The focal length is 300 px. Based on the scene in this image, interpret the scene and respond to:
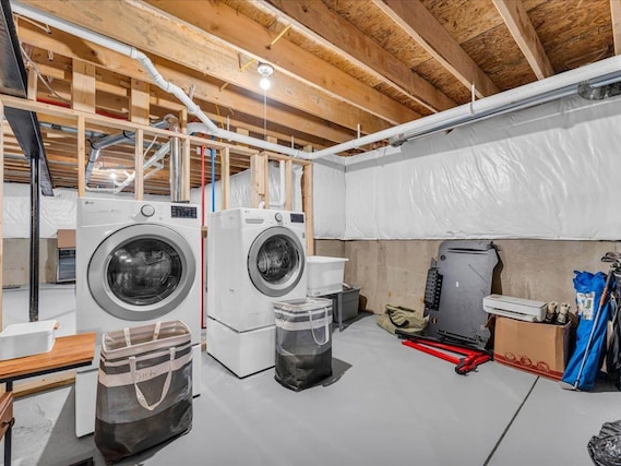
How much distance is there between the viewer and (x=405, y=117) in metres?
3.56

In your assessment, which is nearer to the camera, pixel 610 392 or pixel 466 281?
pixel 610 392

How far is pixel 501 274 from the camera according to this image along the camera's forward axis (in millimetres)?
3010

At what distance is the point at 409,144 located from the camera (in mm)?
3674

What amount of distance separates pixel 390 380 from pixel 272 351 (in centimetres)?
97

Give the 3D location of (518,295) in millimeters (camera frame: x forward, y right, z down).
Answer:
(2891, 1985, 593)

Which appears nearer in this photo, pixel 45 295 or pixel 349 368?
pixel 349 368

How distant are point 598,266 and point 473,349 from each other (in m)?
1.22

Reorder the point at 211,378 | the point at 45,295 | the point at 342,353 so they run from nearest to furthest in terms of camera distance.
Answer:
the point at 211,378, the point at 342,353, the point at 45,295

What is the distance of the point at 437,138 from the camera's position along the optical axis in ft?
11.2

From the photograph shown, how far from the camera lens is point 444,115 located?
270 centimetres

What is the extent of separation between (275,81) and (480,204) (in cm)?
237

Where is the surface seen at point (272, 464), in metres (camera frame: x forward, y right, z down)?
(1.48, -0.19, 1.13)

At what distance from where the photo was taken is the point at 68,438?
171 centimetres

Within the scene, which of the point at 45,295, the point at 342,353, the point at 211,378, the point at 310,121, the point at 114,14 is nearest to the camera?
the point at 114,14

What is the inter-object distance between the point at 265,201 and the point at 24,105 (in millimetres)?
2035

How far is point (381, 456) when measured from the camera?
1519mm

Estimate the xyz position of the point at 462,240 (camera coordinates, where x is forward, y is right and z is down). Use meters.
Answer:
(3.25, 1.63, 0.08)

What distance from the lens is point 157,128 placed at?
2.68 meters

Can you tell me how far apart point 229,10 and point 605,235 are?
10.8 ft

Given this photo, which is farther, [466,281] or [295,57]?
[466,281]

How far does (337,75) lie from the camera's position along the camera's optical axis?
2762 millimetres

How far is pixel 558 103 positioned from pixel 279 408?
3.29 metres
